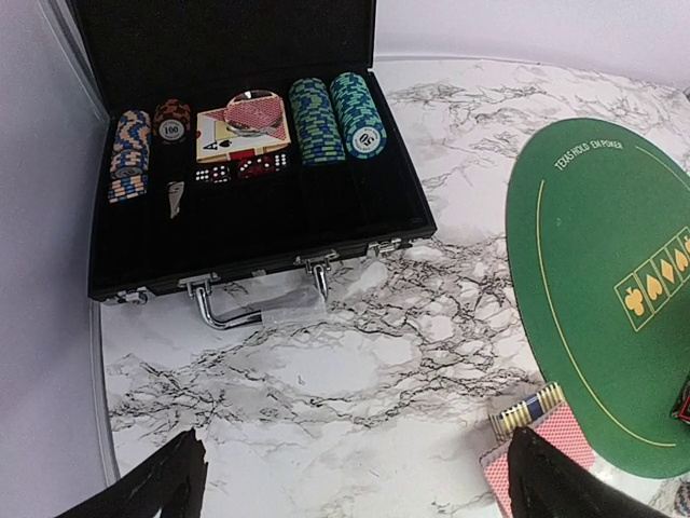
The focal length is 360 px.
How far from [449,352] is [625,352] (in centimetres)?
20.3

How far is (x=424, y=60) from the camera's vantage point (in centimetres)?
42.7

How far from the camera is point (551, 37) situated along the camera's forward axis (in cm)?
43.3

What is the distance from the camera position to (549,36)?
1.412ft

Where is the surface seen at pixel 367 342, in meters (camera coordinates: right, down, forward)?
(0.012, 0.061, 0.286)

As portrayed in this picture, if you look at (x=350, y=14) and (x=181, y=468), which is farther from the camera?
(x=350, y=14)

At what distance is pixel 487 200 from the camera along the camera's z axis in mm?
347

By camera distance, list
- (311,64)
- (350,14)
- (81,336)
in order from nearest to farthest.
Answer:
(81,336), (350,14), (311,64)

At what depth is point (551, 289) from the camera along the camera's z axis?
12.36 inches

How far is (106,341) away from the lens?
0.267 meters

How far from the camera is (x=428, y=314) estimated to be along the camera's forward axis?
0.299m

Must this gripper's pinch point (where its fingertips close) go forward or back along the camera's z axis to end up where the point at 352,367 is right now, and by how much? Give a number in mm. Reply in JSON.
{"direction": "forward", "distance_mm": 185}

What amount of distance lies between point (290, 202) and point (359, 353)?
0.462ft

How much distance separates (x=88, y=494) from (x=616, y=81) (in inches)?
36.62

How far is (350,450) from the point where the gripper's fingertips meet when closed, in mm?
183

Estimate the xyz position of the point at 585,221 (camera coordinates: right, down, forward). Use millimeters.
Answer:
(263, -50, 348)

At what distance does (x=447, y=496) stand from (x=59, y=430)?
31.7 cm

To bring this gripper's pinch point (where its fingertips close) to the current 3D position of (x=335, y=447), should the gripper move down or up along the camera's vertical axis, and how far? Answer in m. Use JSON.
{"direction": "down", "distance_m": 0.084}

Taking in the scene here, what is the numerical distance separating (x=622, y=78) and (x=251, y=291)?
0.743 metres

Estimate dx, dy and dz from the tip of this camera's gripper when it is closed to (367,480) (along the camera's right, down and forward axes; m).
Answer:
(0.011, 0.110, 0.152)

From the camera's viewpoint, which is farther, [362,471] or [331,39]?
[331,39]

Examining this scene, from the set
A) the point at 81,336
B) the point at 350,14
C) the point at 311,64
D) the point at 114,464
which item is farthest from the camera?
the point at 311,64

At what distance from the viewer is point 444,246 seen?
0.323m

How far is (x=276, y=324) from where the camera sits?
0.285 metres

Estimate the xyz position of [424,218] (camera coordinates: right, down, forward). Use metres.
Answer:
(0.060, -0.040, 0.297)

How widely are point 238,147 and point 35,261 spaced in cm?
21.2
